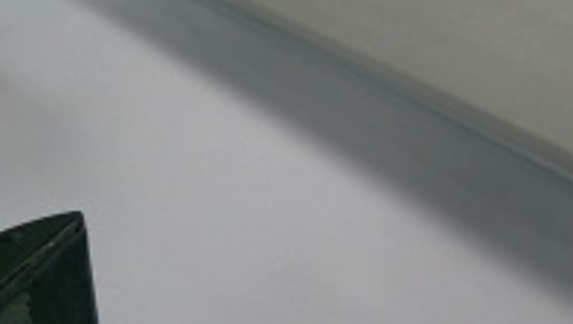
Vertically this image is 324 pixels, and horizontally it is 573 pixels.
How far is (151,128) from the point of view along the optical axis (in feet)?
0.96

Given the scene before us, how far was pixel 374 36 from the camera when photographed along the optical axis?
0.28 metres

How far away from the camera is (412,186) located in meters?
0.24

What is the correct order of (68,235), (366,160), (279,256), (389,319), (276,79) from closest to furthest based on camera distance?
(68,235) → (389,319) → (279,256) → (366,160) → (276,79)

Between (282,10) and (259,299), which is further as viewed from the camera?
(282,10)

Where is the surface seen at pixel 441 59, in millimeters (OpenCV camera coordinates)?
(66, -43, 264)

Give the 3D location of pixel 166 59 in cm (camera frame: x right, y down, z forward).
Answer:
(-5.9, -5.1, 32.8)

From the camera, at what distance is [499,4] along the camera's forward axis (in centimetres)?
28.5

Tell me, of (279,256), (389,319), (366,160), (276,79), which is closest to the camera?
(389,319)

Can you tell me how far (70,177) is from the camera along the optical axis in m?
0.28

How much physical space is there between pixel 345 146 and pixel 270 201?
1.58 inches

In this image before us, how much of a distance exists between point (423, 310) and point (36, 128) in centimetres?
20.3

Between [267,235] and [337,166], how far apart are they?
42mm

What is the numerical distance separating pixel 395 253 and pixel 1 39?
265mm

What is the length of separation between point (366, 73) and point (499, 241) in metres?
0.11

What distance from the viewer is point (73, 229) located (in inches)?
3.38

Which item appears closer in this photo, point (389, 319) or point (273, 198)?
point (389, 319)

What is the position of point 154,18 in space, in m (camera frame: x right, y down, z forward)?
(-0.070, -0.078, 0.356)

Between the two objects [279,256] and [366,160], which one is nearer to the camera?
[279,256]

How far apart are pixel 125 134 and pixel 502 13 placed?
0.18 m

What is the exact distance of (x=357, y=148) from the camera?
260 mm

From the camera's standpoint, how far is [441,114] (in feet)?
0.85

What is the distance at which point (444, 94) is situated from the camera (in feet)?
0.82
